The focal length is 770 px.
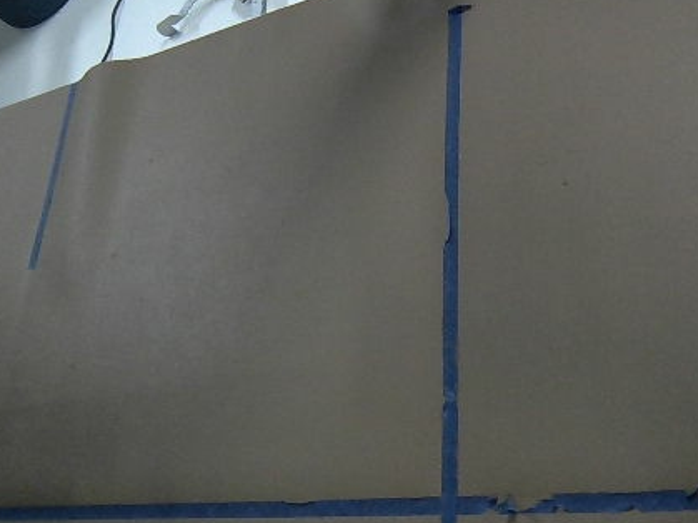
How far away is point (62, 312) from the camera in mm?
644

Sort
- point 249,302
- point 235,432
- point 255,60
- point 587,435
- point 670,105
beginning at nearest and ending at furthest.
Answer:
point 587,435
point 670,105
point 235,432
point 249,302
point 255,60

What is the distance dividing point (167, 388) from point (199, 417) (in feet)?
0.13

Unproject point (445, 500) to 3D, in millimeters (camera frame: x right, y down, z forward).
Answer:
(53, 131, 414)

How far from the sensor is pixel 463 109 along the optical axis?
1.675 feet

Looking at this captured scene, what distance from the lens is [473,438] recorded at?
0.42m

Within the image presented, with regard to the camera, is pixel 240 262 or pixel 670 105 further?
pixel 240 262

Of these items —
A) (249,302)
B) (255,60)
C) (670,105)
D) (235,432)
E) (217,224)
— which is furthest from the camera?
(255,60)

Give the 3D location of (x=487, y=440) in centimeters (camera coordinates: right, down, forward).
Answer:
(7.6, 9.9, 41.5)

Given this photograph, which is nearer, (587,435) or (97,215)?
(587,435)

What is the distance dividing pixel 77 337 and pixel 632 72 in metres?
0.45

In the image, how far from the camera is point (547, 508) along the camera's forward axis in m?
0.38

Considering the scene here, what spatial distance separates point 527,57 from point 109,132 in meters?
0.39

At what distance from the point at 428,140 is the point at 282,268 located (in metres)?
0.13

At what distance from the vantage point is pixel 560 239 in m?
0.44

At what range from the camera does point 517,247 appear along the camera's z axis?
1.479 feet

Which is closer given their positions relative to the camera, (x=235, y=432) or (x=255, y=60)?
(x=235, y=432)

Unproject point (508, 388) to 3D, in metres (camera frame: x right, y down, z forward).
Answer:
(0.089, 0.071, 0.420)

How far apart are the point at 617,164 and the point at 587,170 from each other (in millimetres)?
18

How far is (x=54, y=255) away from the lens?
2.227 ft

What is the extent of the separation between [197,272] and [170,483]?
15.3 cm

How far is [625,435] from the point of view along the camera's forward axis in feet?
1.24

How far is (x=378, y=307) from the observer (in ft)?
1.59
